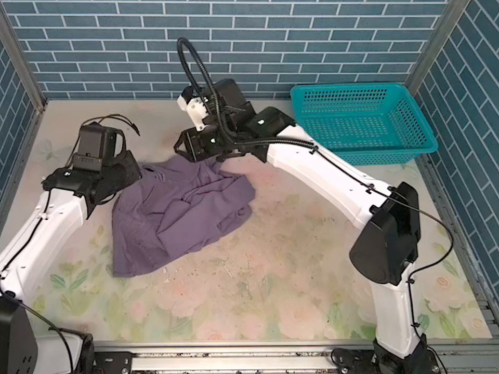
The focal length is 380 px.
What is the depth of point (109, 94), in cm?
126.0
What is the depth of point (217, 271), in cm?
88.9
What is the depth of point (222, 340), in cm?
80.0
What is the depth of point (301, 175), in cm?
57.0
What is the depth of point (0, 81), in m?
1.05
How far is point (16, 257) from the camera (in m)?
0.46
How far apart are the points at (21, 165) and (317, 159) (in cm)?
91.7
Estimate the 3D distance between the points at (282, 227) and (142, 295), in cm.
37.0
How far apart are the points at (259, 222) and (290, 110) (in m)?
0.38
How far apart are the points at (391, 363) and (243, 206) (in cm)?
43.0
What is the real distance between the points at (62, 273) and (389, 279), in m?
0.69
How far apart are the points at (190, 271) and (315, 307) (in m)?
0.29
